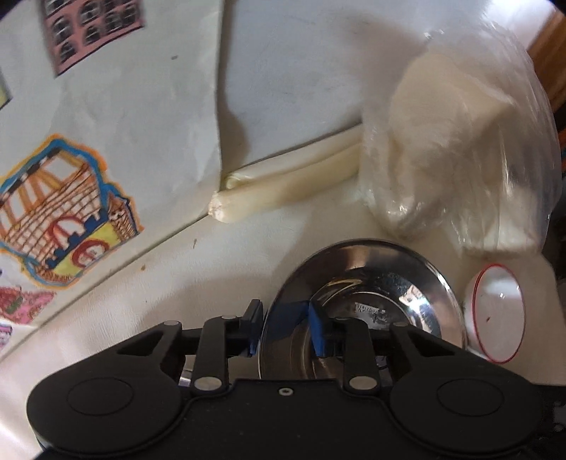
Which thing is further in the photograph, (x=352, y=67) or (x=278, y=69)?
(x=352, y=67)

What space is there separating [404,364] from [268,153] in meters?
0.163

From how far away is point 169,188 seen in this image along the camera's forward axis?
5.54 inches

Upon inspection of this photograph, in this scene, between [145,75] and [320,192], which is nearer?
[145,75]

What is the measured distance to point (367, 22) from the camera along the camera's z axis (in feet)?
0.375

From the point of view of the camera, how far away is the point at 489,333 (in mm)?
196

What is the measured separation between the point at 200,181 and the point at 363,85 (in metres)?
0.142

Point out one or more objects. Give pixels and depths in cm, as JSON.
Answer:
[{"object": "white wall", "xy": [300, 71], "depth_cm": 13.1}]

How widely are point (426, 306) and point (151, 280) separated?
7.84 inches

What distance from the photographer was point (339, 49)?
5.01 inches

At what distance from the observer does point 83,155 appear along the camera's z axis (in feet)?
0.278

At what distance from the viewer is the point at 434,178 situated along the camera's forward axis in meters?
0.139

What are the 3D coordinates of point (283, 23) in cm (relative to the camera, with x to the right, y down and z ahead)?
(-0.1, -10.3, 9.2)

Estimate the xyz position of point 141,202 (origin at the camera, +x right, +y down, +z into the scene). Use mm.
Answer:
(-83, -23, 134)

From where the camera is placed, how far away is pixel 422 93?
0.112 metres

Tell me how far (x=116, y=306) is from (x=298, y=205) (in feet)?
0.513

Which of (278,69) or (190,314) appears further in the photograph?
(190,314)

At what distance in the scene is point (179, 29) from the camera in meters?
0.068
